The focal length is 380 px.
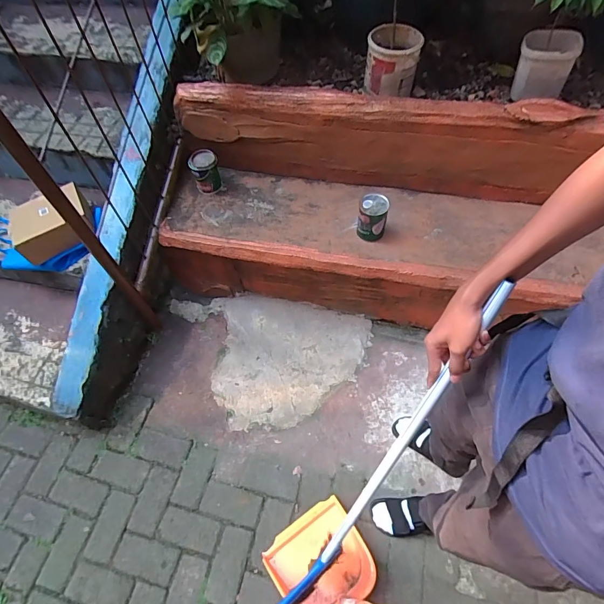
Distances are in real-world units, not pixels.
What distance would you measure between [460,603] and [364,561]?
290 millimetres

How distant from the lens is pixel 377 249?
1.365 metres

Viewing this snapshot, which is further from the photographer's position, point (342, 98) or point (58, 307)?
point (58, 307)

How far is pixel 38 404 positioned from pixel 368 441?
119.5cm

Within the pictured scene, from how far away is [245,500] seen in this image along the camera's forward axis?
1.291 metres

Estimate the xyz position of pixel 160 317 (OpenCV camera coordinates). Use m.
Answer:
(-0.627, 0.071, 1.667)

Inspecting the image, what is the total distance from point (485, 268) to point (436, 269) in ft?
2.781

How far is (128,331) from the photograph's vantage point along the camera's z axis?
148.2 cm

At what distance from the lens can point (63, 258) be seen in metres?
1.405

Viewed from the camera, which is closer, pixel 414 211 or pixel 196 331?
pixel 414 211

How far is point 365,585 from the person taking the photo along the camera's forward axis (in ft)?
3.637

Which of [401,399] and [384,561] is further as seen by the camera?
[401,399]

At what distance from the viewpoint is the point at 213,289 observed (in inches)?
66.87

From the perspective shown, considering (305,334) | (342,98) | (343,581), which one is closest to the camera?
(343,581)

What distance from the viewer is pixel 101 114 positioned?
1.563 meters

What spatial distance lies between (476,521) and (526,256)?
15.27 inches

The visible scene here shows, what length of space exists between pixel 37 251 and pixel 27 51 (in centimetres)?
91.2

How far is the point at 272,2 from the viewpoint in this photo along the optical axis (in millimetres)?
1203

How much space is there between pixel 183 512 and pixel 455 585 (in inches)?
35.07

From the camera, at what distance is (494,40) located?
143.3 cm

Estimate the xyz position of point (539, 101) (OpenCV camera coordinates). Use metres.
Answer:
(0.724, -0.612, 1.149)

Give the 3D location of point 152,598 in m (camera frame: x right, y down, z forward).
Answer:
(-0.456, 0.905, 1.149)

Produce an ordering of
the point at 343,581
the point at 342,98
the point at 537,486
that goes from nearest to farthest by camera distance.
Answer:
the point at 537,486 → the point at 343,581 → the point at 342,98
